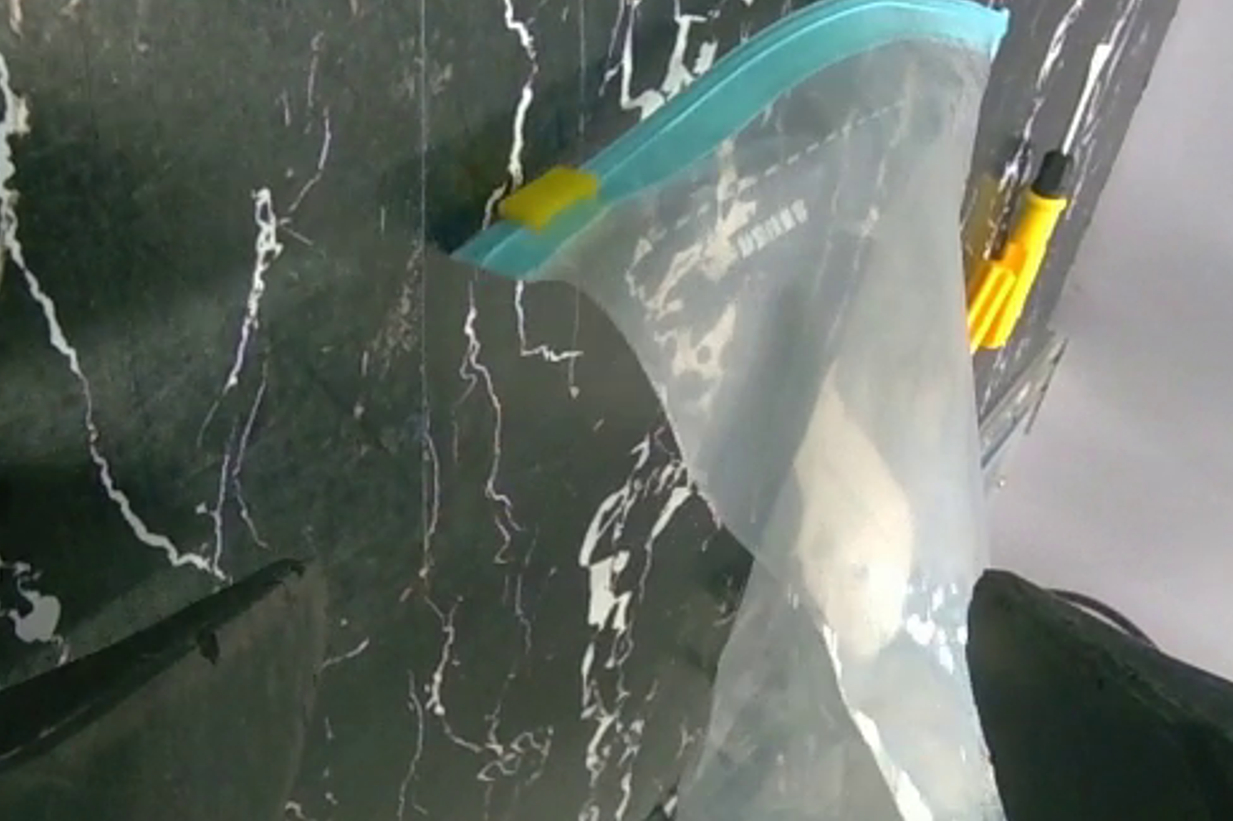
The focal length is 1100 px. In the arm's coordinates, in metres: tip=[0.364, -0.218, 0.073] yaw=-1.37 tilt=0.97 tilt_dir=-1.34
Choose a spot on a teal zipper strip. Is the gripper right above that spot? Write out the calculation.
Teal zipper strip: pixel (875, 18)
Going straight down, the gripper lands at: (353, 415)
Offset right in the image ≈ 0.151 m
Offset up in the image ≈ 0.005 m
Image right, in the arm's axes = (cos(yaw), sin(yaw)) = (cos(-1.37), sin(-1.37)) = (0.199, -0.980)
Image up, in the arm's axes = (-sin(yaw), cos(yaw)) = (0.980, 0.199)
Move = offset right × image right + offset up × image up = 0.151 × (0.199, -0.980) + 0.005 × (0.980, 0.199) = (0.035, -0.147) m
New position = tip + move = (0.364, -0.218) + (0.035, -0.147) = (0.399, -0.365) m
Length of the move = √(0.035² + (-0.147)²) = 0.151 m
Lined up (within 0.02 m)? 0.151 ≥ 0.02, so no
